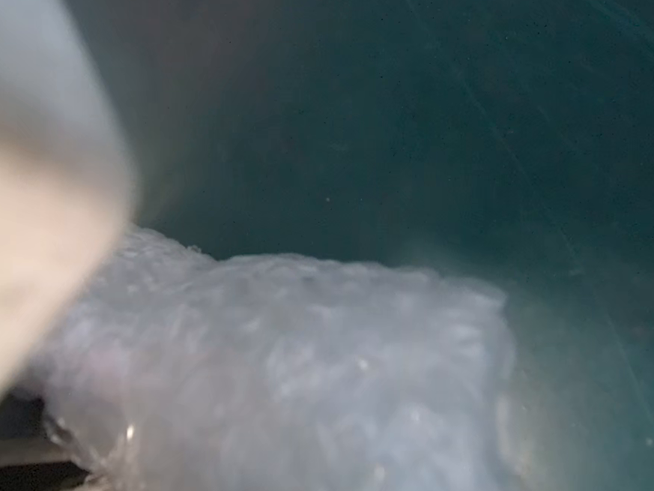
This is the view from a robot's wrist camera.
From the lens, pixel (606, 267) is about 0.135 metres away.
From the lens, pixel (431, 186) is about 0.140 metres away.
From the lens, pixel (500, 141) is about 0.135 metres away.
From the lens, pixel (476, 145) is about 0.136 metres away.
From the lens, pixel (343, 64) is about 0.139 metres away.
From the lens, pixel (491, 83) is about 0.133 metres away.
